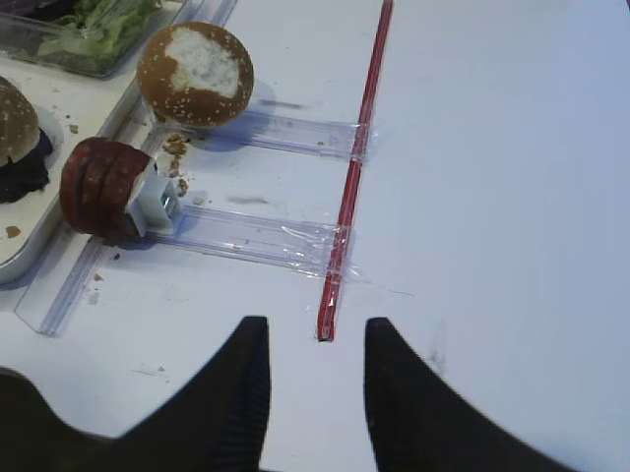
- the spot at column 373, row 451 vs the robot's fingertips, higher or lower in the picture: Lower
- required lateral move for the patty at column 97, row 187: Left
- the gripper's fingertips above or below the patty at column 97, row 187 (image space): Below
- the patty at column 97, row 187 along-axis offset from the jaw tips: 18.3cm
